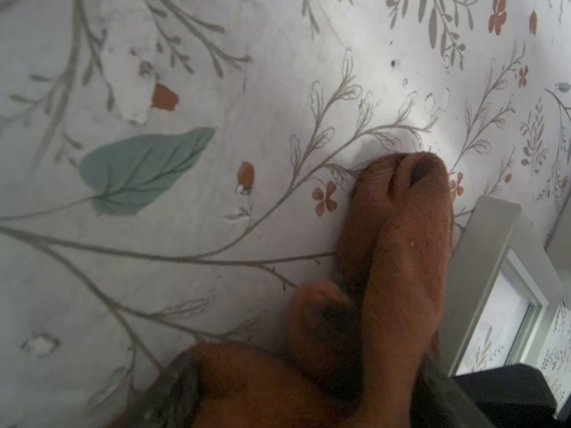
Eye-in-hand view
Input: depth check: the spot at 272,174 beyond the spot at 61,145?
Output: Yes.
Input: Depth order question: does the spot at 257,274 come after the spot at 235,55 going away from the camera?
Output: Yes.
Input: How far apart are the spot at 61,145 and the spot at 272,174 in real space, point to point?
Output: Approx. 5.2 cm.
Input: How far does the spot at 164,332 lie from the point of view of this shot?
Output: Approx. 9.6 cm.
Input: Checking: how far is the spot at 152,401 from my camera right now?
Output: Approx. 7.6 cm.
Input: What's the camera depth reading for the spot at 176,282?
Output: Approx. 9.4 cm.
